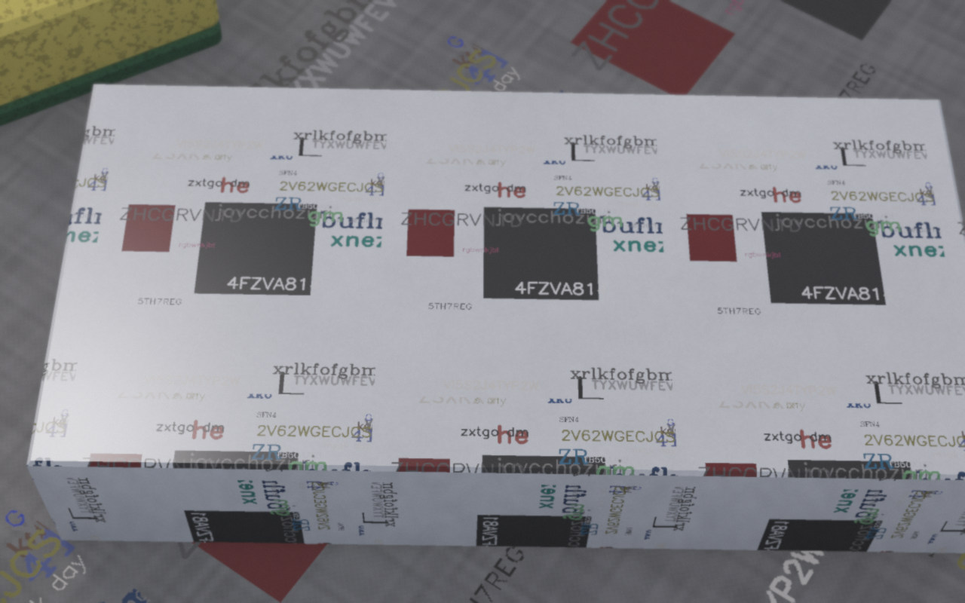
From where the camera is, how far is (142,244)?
1.092ft

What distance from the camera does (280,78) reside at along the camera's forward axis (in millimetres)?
403

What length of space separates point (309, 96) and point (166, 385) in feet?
0.251

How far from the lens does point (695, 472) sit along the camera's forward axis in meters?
0.308

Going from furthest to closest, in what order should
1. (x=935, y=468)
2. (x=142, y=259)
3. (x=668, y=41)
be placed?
(x=668, y=41), (x=142, y=259), (x=935, y=468)

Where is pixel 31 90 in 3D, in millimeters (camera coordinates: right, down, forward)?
(-108, -50, 388)

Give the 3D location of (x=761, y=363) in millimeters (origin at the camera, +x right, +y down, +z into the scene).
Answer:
(55, 12, 321)

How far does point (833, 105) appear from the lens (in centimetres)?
35.7

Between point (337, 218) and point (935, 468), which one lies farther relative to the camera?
point (337, 218)

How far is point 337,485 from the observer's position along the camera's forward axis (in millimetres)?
312

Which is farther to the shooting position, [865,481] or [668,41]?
[668,41]

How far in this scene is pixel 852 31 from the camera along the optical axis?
16.37 inches

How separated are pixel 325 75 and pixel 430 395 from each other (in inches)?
4.70

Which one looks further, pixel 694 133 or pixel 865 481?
pixel 694 133

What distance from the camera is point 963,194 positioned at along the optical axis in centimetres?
38.8

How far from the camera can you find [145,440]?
309 millimetres

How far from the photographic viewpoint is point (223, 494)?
316mm

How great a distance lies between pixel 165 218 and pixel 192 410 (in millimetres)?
46

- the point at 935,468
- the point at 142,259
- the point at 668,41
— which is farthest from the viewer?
the point at 668,41

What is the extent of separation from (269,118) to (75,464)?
0.292ft

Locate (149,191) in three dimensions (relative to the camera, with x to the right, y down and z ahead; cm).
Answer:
(-7.0, -2.3, 34.0)

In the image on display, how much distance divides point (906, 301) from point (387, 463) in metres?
0.110

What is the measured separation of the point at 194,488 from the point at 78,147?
11.4 centimetres
